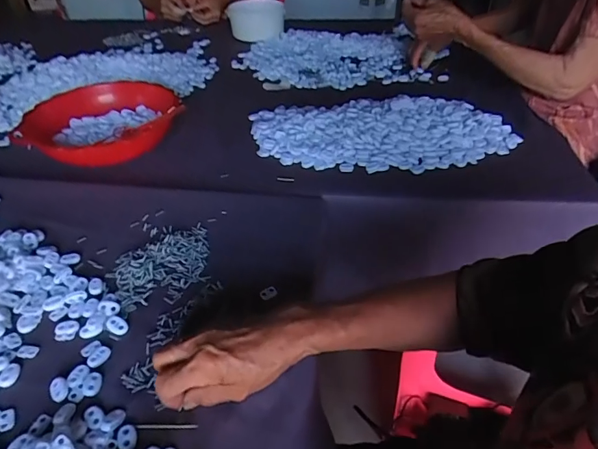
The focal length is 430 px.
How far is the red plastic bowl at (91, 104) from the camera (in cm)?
70.1
